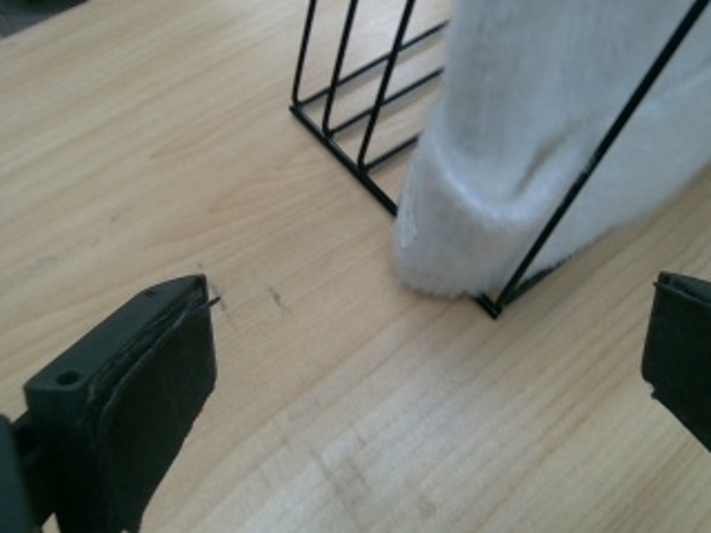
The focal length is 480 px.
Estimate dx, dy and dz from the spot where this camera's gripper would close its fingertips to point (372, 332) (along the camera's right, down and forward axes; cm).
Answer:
(-0.8, 1.9, 8.2)

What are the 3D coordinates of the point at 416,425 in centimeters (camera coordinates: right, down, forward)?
(2.2, 5.8, 17.4)

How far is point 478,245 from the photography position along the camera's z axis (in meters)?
0.156

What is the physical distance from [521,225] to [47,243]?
0.730 feet

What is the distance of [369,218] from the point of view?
8.81 inches

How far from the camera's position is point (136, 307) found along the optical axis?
0.262ft

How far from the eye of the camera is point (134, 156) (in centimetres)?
26.5

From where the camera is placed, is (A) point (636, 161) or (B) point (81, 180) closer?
(A) point (636, 161)

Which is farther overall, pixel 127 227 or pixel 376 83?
pixel 376 83

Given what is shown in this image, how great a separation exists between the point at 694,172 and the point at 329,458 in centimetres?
19.4

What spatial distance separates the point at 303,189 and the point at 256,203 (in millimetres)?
23

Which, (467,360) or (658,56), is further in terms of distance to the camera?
(467,360)

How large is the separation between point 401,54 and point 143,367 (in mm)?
258

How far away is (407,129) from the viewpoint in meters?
0.250

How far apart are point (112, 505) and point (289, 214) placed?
17.7 centimetres

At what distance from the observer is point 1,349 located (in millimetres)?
213

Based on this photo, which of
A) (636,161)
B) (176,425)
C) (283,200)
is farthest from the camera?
(283,200)

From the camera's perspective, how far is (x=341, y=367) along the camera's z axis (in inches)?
7.45

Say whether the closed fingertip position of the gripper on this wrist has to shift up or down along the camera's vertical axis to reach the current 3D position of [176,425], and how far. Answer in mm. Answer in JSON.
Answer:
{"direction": "down", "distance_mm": 19}

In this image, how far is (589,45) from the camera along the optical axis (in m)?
0.126

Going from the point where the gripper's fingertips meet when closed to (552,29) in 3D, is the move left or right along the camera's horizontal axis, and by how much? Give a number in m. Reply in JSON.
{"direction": "right", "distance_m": 0.035}

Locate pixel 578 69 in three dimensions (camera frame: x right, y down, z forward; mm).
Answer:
(61, -54, 129)

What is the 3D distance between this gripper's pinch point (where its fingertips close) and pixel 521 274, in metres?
0.077

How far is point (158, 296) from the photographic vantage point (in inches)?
3.31

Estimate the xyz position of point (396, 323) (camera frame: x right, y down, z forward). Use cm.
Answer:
(1.7, 2.3, 19.5)

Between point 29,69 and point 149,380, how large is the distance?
339mm

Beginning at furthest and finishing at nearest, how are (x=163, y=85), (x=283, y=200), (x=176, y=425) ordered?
(x=163, y=85) → (x=283, y=200) → (x=176, y=425)
